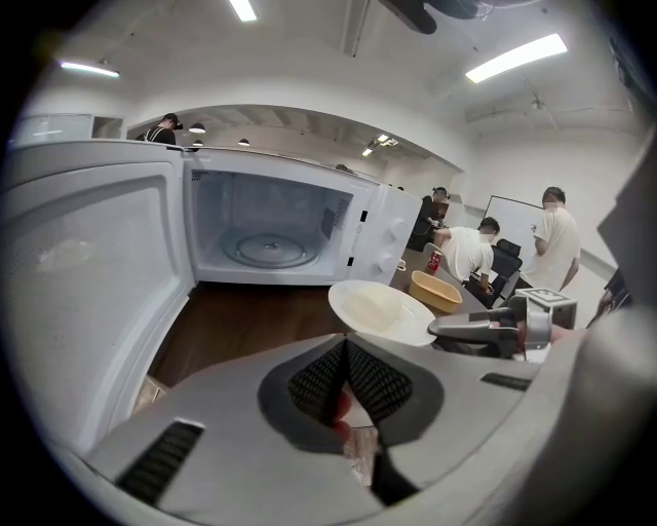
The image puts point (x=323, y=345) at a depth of 9 cm.
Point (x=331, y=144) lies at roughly 383 cm from the camera.
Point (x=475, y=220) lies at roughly 210 cm from the camera.
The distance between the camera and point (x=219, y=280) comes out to 26 cm.
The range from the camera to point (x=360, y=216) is 29 cm.
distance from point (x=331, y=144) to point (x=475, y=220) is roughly 405 cm
